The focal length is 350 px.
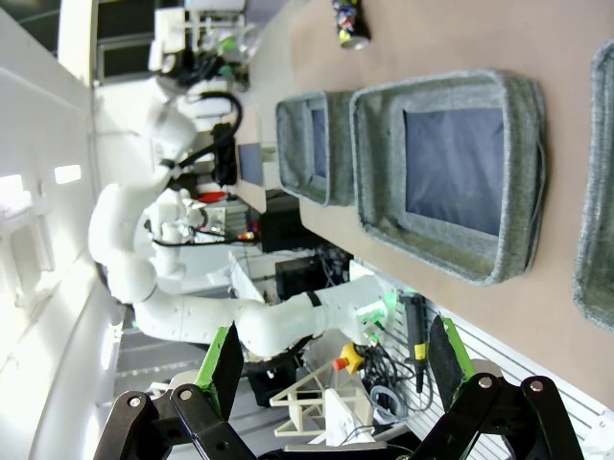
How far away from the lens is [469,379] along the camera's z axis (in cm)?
9.7

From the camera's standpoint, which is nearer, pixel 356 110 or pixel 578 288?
pixel 578 288

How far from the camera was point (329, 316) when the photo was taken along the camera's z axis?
0.880 m

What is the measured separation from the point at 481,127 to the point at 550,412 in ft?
1.256

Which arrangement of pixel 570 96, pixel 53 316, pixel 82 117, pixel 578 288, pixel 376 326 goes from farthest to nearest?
pixel 82 117 → pixel 53 316 → pixel 376 326 → pixel 570 96 → pixel 578 288

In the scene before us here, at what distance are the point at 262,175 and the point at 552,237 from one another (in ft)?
5.621

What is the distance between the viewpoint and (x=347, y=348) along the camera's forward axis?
1.110 metres

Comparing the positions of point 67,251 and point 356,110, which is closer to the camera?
point 356,110

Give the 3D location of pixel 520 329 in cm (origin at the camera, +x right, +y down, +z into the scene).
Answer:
(26.3, 11.3, 36.7)

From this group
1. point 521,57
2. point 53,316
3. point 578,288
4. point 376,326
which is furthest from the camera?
point 53,316

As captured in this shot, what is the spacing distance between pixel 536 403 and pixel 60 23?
22.131 feet

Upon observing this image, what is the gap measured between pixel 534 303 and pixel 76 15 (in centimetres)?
670.6

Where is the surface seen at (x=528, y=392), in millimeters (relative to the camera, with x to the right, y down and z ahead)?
(68, 47, 85)

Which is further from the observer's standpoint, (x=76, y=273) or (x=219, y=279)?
(x=76, y=273)

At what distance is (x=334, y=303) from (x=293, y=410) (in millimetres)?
1893

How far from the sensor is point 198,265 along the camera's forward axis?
270.1cm

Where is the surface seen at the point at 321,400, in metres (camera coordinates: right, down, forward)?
(0.112, 1.149, 2.305)

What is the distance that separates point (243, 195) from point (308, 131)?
1.508 meters

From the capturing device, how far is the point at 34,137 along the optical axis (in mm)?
2626

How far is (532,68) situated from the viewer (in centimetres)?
29.1

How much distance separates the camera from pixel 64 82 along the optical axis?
3.567 m

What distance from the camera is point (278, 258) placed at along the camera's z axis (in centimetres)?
325.4

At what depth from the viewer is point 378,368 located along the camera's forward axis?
0.977 m
